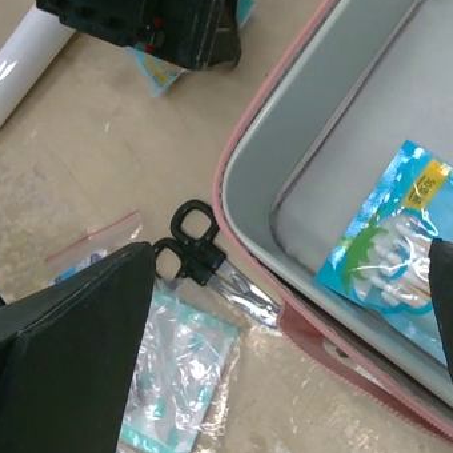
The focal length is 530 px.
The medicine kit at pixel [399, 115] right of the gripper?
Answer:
Yes
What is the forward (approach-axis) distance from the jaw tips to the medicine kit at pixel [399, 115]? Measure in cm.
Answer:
15.6 cm from the fingertips.
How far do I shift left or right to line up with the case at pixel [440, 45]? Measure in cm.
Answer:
9.2 cm right or so.
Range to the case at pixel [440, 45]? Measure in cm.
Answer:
It's about 32.1 cm away.
